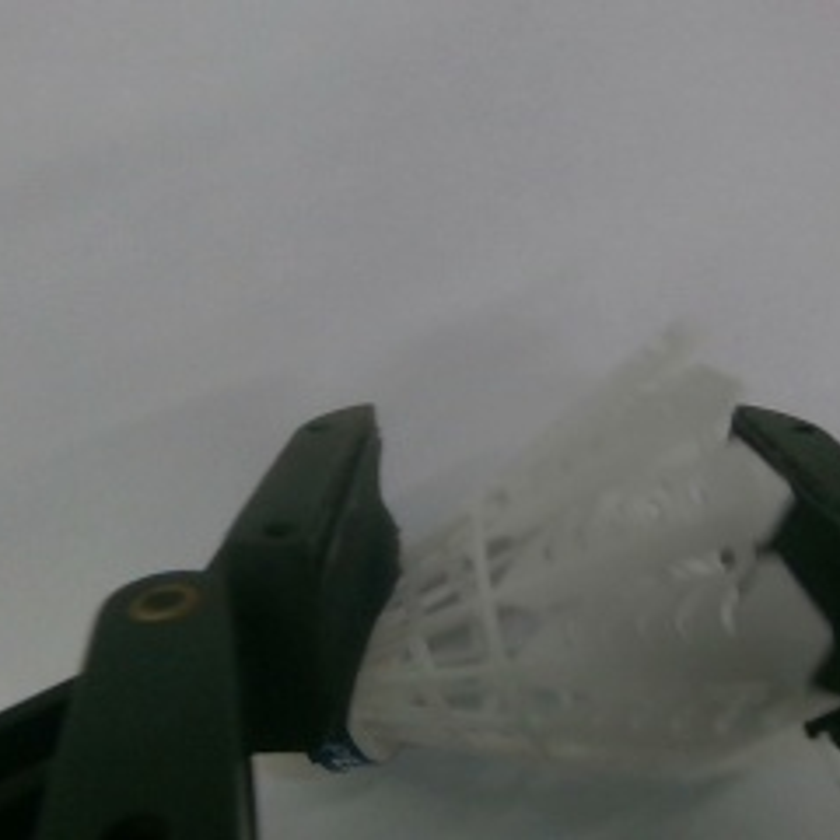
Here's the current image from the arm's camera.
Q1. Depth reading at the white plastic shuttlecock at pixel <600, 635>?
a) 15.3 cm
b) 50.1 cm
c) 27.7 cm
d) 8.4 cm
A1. d) 8.4 cm

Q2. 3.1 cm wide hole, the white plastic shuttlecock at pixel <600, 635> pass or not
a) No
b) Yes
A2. a) No

